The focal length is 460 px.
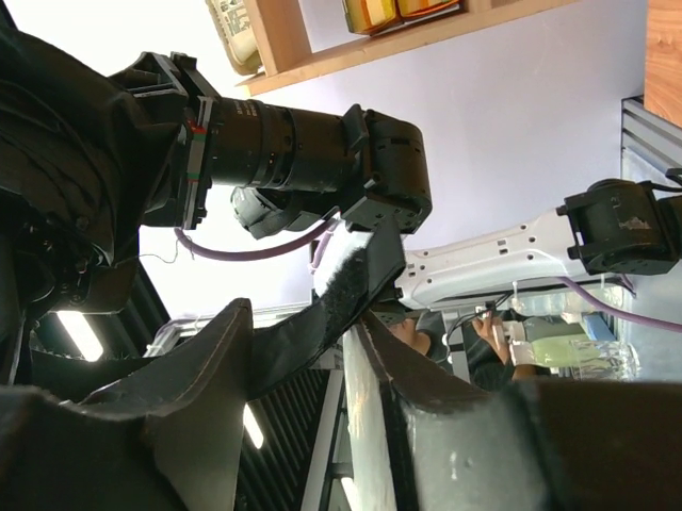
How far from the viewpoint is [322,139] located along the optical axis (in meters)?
0.310

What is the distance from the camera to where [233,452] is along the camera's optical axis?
11.2 cm

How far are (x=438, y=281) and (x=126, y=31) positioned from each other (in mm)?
649

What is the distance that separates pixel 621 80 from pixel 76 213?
77.9 cm

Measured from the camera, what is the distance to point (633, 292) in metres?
0.796

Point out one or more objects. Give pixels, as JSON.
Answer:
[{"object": "flat black strap", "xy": [335, 309]}]

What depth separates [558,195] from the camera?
80.3cm

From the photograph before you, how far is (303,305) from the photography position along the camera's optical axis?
997 millimetres

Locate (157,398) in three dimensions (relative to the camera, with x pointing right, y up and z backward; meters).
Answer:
(-0.028, -0.022, -0.067)

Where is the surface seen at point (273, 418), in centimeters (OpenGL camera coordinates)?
(-64.7, -154.4, -428.0)

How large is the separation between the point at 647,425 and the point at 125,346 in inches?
110.37

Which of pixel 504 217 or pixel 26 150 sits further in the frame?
pixel 504 217

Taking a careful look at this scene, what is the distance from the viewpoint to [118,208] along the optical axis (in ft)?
0.623

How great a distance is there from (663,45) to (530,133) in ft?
0.676

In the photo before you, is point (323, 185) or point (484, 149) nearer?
point (323, 185)

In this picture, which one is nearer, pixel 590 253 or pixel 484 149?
pixel 590 253

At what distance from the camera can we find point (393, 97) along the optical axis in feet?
2.449

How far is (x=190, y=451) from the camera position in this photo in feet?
0.224
